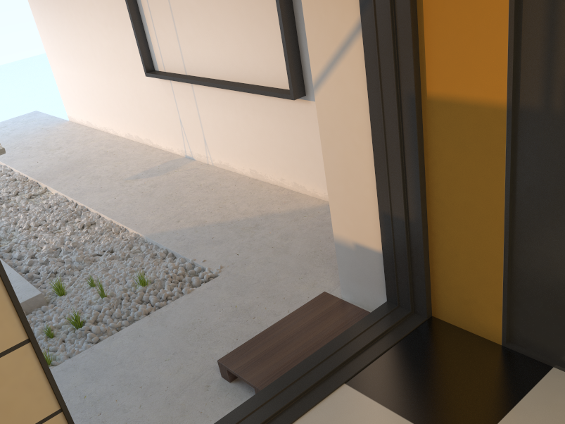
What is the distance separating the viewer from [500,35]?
2054 mm

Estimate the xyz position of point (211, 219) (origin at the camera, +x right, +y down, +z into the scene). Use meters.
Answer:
(-0.51, 0.06, 4.50)

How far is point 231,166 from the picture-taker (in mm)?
5267

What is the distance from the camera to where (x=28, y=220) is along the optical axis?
16.7ft

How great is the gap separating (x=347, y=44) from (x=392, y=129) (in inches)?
15.8

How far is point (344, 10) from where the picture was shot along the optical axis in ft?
8.30

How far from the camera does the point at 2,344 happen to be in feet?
5.43

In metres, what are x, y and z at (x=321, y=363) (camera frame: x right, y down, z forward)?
(0.17, 0.65, 2.62)

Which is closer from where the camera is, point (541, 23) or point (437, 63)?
point (541, 23)

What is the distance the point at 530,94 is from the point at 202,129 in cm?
364

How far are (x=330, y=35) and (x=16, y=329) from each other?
1.69 metres

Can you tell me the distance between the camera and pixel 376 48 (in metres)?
2.41

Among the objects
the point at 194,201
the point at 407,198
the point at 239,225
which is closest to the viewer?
the point at 407,198

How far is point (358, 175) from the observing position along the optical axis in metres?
2.84

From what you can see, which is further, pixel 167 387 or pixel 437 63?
pixel 167 387

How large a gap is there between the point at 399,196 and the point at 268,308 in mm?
1086

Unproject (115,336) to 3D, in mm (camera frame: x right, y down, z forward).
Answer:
(-901, 671, 3339)

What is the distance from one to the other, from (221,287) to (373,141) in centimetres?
143

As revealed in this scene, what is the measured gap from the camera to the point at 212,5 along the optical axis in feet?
14.9

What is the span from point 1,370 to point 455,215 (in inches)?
67.8

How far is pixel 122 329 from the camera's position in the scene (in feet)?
11.1

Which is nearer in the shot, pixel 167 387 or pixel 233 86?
pixel 167 387

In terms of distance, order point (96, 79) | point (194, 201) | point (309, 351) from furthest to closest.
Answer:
point (96, 79)
point (194, 201)
point (309, 351)
